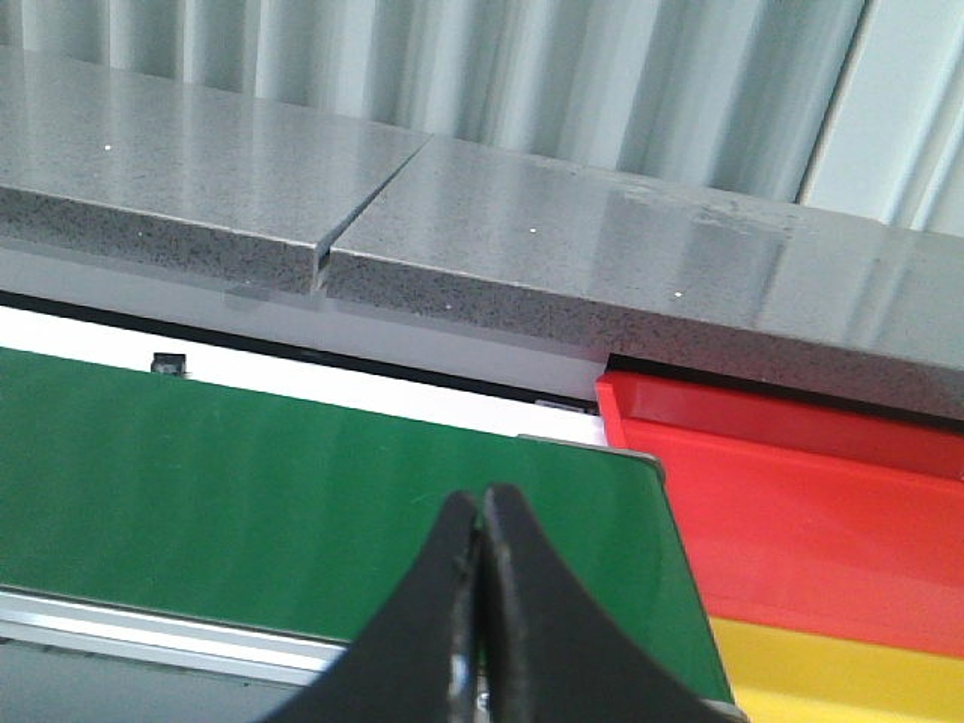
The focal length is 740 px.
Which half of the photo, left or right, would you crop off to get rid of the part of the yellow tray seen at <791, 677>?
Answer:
right
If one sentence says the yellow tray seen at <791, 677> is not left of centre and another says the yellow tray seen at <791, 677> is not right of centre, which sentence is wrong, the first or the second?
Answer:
the second
